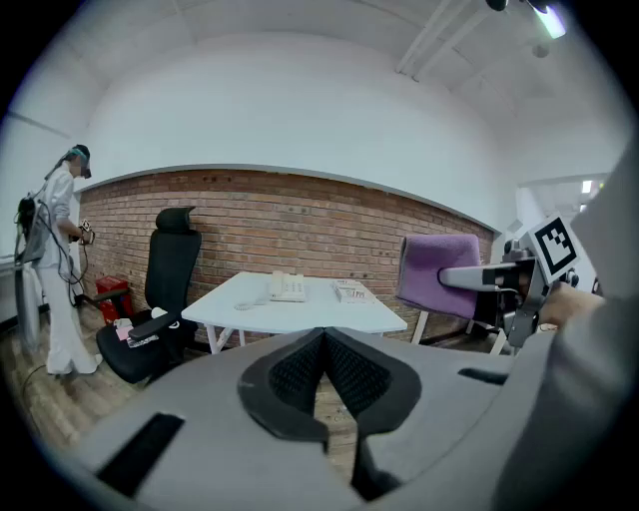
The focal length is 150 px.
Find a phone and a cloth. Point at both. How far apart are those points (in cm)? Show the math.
Phone: pixel (287, 287), depth ~ 66.5 cm
Cloth: pixel (426, 255), depth ~ 18.9 cm
Difference across the image ~ 33.9 cm
Depth difference = 66.5 - 18.9 = 47.6 cm
Distance = sqrt(difference across the image**2 + depth difference**2) = sqrt(33.9**2 + 47.6**2) = 58.4 cm
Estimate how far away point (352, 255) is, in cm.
107.4
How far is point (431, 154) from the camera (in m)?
0.938
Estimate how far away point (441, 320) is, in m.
1.338
